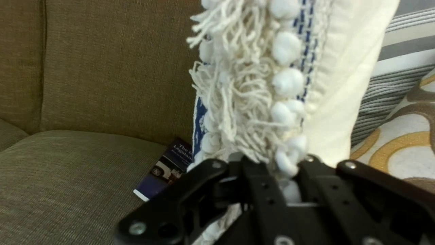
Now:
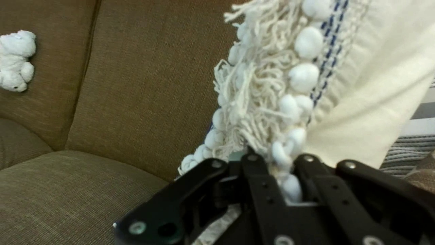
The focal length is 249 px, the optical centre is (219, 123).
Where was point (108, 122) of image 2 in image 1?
[88, 95]
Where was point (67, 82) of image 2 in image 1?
[26, 57]
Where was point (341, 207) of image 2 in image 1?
on the gripper
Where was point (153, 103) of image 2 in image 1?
[135, 70]
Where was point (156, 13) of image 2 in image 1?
out of view
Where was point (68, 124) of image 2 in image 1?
[38, 103]
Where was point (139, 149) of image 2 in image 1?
[128, 118]
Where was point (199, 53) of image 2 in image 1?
[178, 11]
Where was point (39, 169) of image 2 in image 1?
[30, 154]
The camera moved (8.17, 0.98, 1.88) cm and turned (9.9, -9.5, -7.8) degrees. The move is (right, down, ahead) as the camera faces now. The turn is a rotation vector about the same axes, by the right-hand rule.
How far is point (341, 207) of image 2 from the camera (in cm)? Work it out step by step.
Same point in image 1: it moves with the camera, so can't triangulate
Estimated depth: about 8.5 cm
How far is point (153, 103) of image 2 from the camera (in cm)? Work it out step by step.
Same point in image 1: (135, 70)
Lens distortion: small
With the camera's turn undone = (135, 70) rotated by (-9.9, 9.5, 7.8) degrees = (185, 107)
Parallax in x = 185 - 153 = 32 px
Pixels from centre = 185 - 219 = -34 px
Depth = (focal length * move right - pixels from centre * move ahead) / parallax = (249 * 8.17 - (-34) * 1.88) / 32 = (2034.33 - (-63.92)) / 32 = 2098.25 / 32 = 65.6 cm
